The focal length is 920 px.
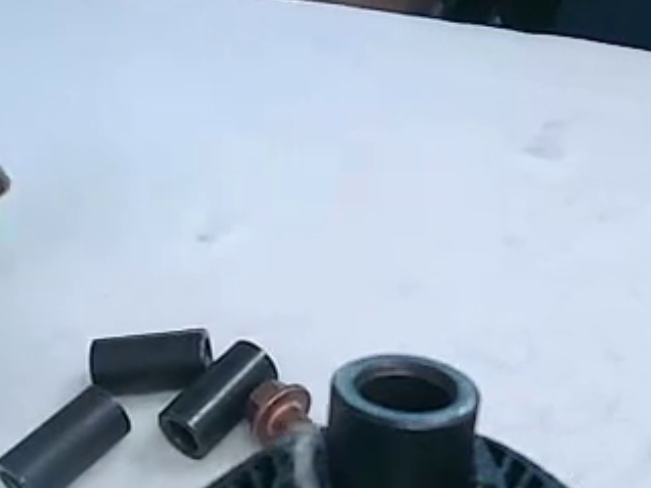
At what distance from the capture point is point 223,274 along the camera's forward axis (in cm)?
33.1

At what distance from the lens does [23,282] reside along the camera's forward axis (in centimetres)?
33.8

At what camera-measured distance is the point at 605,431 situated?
10.01 inches

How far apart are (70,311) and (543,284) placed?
161 millimetres

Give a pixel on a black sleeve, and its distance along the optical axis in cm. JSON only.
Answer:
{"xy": [401, 431], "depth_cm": 11.3}

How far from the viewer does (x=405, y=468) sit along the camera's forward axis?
11.5 cm

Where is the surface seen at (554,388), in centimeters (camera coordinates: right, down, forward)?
(6.8, 4.3, 26.9)

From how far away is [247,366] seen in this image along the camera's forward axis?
0.274 m

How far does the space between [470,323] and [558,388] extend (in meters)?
0.039

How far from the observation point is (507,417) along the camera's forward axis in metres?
0.263

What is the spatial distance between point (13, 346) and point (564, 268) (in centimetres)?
18.5

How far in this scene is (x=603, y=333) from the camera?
0.284m

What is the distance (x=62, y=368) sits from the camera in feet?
0.998

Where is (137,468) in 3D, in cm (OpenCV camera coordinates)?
(-5.4, 6.5, 26.9)
